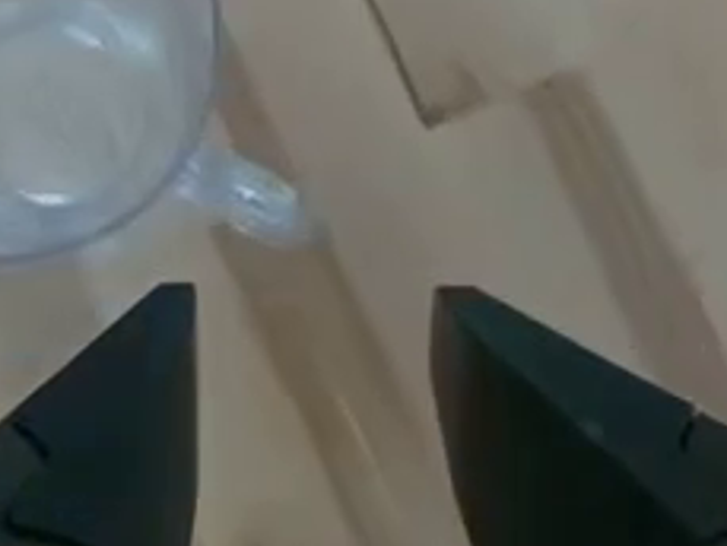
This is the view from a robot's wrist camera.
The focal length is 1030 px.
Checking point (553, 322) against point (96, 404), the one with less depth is point (96, 404).
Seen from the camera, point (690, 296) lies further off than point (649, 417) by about 18 cm.
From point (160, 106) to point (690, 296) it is 14 cm.
